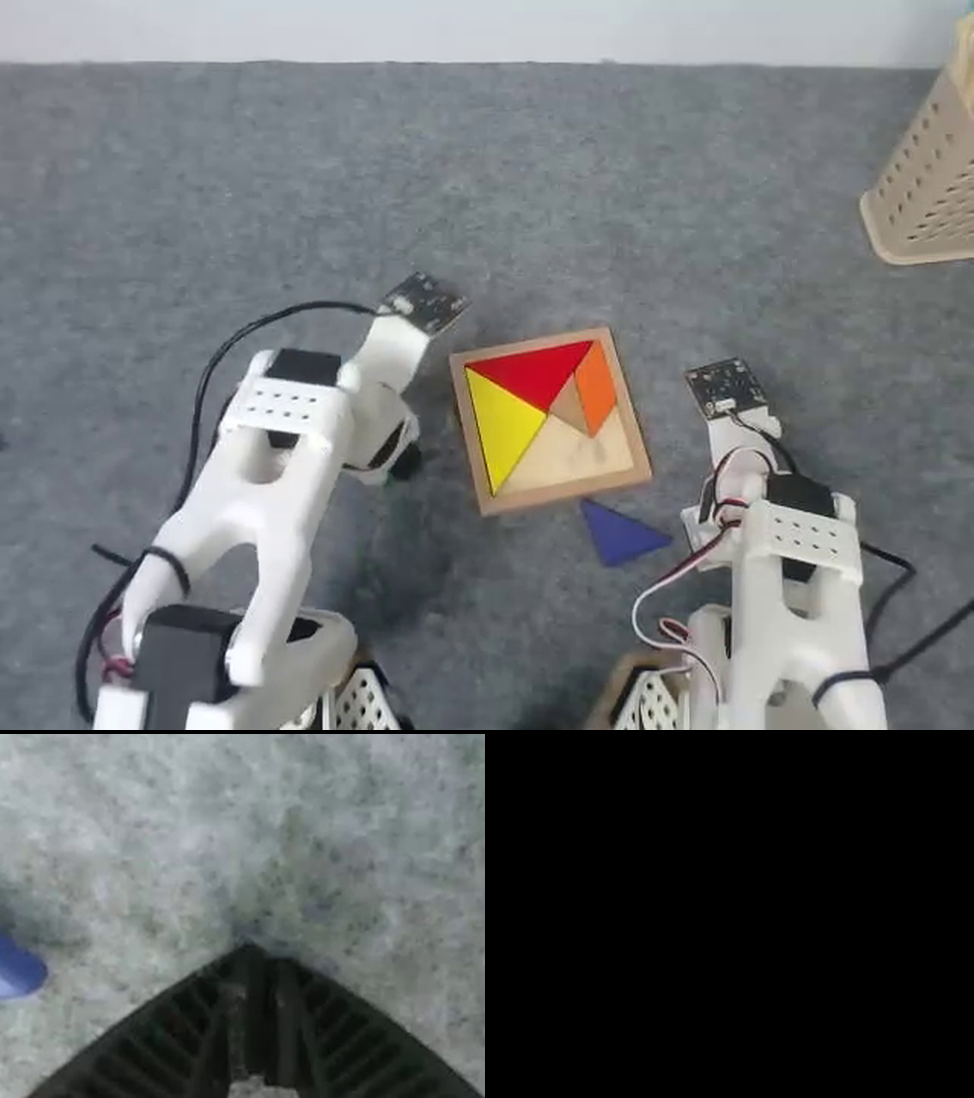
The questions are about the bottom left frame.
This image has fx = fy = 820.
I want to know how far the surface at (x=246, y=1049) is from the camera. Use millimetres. 116 millimetres
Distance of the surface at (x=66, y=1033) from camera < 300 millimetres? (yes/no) yes
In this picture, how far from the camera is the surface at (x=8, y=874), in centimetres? 12.4 centimetres
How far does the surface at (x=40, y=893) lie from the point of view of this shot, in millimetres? 125 millimetres
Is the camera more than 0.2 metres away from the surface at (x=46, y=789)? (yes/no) no
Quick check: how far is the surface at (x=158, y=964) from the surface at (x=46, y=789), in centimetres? 3.1 centimetres
